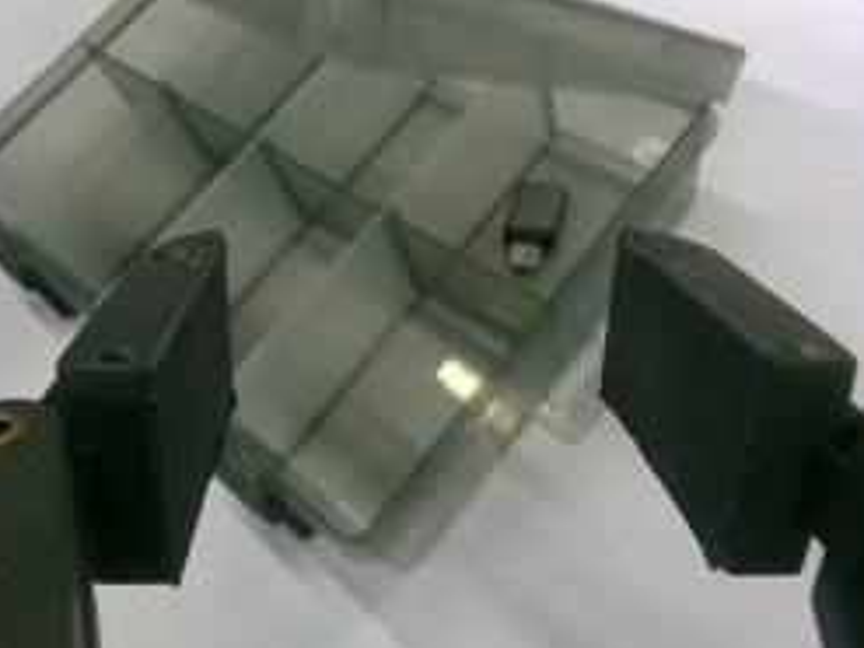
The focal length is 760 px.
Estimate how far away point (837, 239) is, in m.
0.191
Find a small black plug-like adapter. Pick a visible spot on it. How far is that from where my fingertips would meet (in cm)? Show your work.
Where the fingertips would meet: pixel (425, 363), depth ≈ 11.2 cm
Small black plug-like adapter: pixel (533, 218), depth ≈ 20.9 cm
Ahead = object depth - fingertip depth = 20.9 - 11.2 = 9.7 cm
Right of the fingertips ≈ 3.7 cm
Down from the fingertips ≈ -3.2 cm
Distance = √(ahead² + right² + down²) = √(9.7² + 3.7² + (-3.2)²) = 10.9 cm
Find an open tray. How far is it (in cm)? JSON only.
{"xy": [327, 288], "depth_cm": 18.2}
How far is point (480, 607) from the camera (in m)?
0.175
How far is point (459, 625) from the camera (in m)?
0.174
